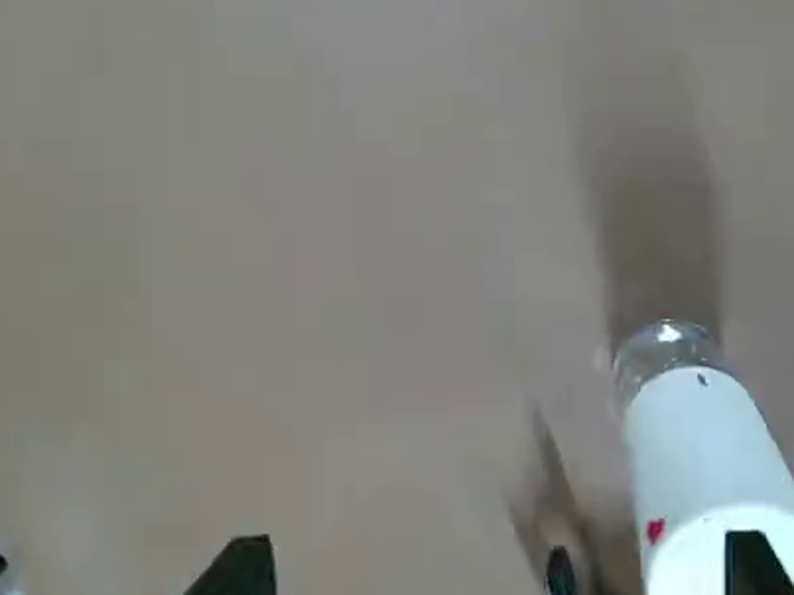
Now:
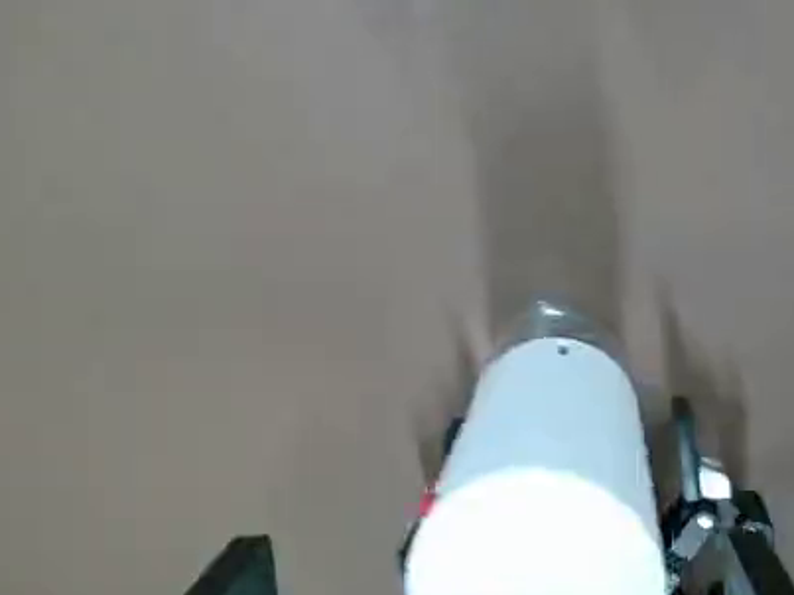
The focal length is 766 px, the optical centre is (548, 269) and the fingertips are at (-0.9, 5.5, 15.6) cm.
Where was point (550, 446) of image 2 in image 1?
[740, 484]
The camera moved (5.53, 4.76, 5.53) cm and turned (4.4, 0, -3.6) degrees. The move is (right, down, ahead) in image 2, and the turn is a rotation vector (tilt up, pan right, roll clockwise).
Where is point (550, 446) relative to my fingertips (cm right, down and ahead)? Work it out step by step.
Match in image 1: (740, 484)
Lens distortion: small
Corrected for the turn = (740, 484) rotated by (-4.4, 0, 3.6) degrees = (729, 561)
Shift in x = 729 - 550 = 179 px
Pixels from centre = 729 - 548 = 181 px
Depth = (focal length * move right - pixels from centre * move ahead) / shift = (766 * 5.53 - 181 * 5.53) / 179 = (4235.98 - 1000.93) / 179 = 3235.05 / 179 = 18.1 cm
Right of the camera = (x - centre x) * depth / focal length = (550 - 548) * 18.1 / 766 = 0.0 cm
Down from the camera = (y - centre y) * depth / focal length = (446 - 269) * 18.1 / 766 = 4.2 cm
Offset = (right, down, depth) - fingertips = (0.0, 4.2, 18.1) - (-0.9, 5.5, 15.6) = (0.9, -1.3, 2.5) cm
Between the fingers? no
